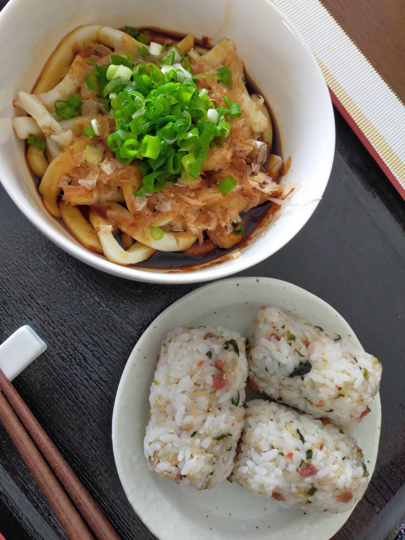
How long is the mixed rice onigiri at (197, 406) from one end to the other?
It comes to about 7.5 centimeters.
Tell me how wide the mixed rice onigiri at (197, 406) is.
About 4.5 centimeters, judging by the image.
Depth reading at the mixed rice onigiri at (197, 406)?
That's 25.4 centimeters.
